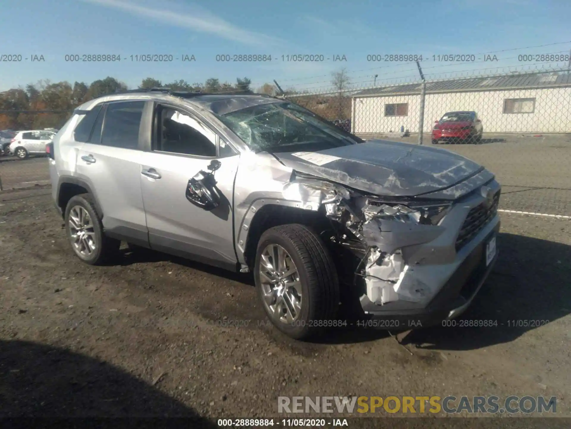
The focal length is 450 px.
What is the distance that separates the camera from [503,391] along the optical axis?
2.79 meters

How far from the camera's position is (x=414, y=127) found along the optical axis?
20.7 meters

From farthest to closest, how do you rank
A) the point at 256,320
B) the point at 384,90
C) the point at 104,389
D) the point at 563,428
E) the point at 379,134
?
the point at 384,90 → the point at 379,134 → the point at 256,320 → the point at 104,389 → the point at 563,428

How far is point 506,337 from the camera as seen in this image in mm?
3379

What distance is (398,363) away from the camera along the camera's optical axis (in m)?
3.11

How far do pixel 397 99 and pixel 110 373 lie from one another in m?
13.9

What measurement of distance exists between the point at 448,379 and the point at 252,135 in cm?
236

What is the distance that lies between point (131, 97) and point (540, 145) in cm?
1425

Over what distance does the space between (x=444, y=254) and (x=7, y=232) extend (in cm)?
659

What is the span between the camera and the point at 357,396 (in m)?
2.78

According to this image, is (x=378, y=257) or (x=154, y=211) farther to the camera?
(x=154, y=211)

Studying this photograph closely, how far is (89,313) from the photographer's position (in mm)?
4023

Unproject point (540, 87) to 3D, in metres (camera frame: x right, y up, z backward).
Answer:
(4.68, 2.32, -8.26)

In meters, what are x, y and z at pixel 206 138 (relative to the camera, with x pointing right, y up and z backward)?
(-0.68, 0.66, -3.88)

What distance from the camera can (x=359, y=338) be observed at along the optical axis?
3459mm

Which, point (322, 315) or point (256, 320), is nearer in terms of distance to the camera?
point (322, 315)

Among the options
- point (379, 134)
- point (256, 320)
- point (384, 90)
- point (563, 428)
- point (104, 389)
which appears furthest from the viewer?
point (384, 90)

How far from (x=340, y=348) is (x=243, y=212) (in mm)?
1260

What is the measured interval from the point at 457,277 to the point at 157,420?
2044 millimetres

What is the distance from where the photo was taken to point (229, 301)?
4133 millimetres

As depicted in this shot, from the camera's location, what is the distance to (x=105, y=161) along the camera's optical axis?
4.67 meters

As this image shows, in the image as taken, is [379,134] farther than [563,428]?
Yes

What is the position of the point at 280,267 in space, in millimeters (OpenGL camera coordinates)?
(-39, -404, -3402)
